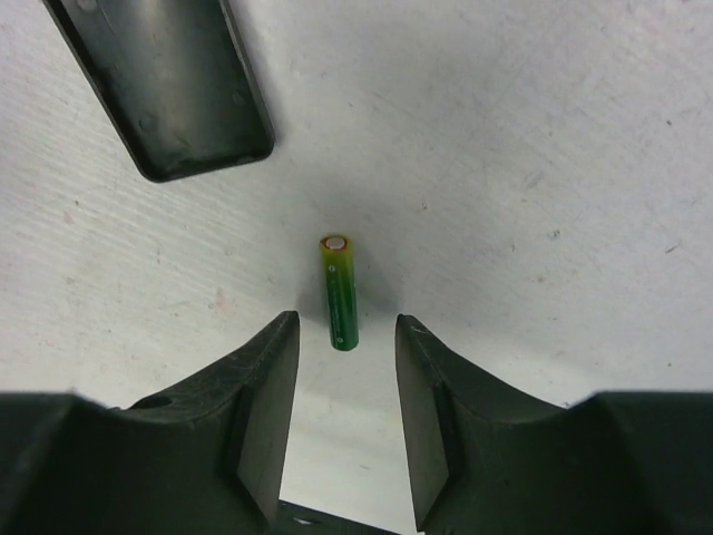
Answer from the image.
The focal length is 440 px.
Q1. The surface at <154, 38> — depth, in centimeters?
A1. 10.2 centimeters, roughly.

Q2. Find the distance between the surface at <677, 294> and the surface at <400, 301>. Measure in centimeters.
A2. I get 9.4 centimeters.

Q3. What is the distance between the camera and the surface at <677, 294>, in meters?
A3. About 0.147 meters from the camera.

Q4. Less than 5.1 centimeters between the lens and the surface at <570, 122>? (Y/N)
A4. N.

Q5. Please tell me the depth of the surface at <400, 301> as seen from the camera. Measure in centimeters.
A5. Depth: 15.2 centimeters.

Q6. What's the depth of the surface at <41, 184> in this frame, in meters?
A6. It's 0.129 meters away.

